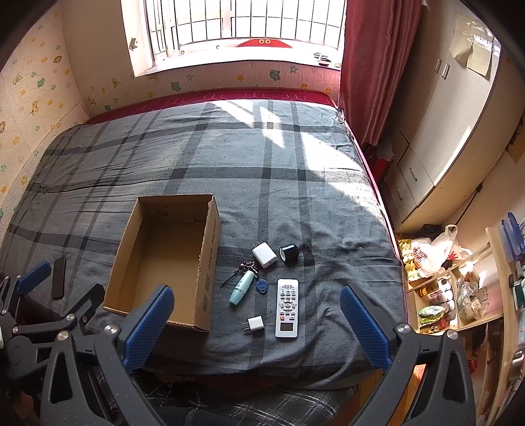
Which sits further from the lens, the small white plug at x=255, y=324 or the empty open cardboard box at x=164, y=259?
The empty open cardboard box.
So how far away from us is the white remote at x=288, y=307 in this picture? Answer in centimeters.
42.1 centimeters.
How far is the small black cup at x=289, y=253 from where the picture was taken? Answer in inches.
18.8 inches.
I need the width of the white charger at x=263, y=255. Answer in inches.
1.9 inches.
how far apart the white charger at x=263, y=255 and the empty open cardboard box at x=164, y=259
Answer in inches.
10.4 inches.
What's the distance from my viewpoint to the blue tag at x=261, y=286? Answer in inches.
18.0 inches.
